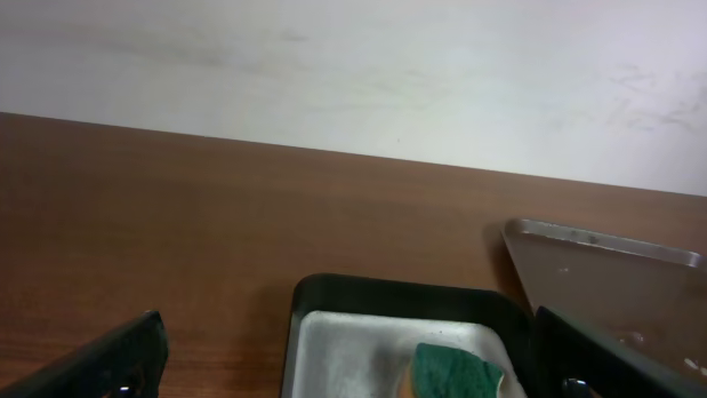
1. How far away from the viewer does the tray near (329, 335) sit?
11.7 inches
2. Say which is nearer to the lens: the sponge near (456, 374) or the surface at (5, 45).
the sponge near (456, 374)
3. Distance of the surface at (541, 137) from the lens?
25.0 inches
4. Is the surface at (160, 232) less than 8 inches out from the lens?
no
